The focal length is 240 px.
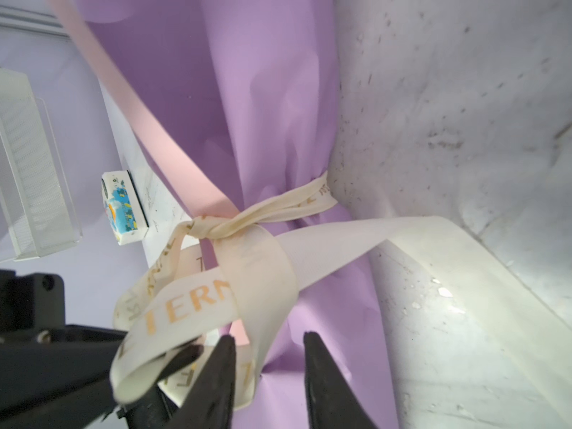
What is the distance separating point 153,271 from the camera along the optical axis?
13.1cm

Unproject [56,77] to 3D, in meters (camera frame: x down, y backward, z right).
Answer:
(-0.309, -0.527, -0.555)

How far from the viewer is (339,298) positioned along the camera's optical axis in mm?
121

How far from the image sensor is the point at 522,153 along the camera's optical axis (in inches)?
3.96

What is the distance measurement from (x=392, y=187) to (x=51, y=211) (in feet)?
1.946

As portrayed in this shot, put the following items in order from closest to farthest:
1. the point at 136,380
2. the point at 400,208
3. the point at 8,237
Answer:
the point at 136,380 → the point at 400,208 → the point at 8,237

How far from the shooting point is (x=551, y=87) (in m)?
0.092

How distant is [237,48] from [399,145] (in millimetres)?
90

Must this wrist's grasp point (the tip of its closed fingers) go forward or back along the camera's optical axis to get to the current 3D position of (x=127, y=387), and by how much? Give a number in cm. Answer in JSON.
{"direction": "back", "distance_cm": 2.1}

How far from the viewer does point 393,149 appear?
5.19 inches

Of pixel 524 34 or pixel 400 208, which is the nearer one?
pixel 524 34

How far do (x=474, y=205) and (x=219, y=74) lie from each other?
0.124 meters

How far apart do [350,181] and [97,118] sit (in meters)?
0.717

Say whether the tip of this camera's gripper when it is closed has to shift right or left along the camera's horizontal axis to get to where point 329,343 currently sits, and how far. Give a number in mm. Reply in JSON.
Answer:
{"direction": "right", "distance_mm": 29}

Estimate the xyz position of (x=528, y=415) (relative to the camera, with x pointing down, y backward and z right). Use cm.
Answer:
(8.6, -12.2, 11.0)

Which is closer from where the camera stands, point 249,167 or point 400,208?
point 249,167

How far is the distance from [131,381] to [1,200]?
2.187 feet

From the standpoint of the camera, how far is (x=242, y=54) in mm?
94

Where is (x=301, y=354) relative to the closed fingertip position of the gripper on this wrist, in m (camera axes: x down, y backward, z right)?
(0.032, -0.056, 0.018)

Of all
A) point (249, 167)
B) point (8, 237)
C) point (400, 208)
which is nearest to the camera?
point (249, 167)

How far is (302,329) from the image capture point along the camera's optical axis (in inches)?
5.07

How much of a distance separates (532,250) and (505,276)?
0.015 metres

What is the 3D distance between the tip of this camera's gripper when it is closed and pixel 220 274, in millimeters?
31

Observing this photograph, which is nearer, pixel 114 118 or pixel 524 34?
pixel 524 34

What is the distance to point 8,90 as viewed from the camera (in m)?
0.382

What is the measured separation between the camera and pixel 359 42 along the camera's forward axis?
129 millimetres

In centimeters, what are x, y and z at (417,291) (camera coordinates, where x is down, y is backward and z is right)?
(4.0, -14.2, 7.2)
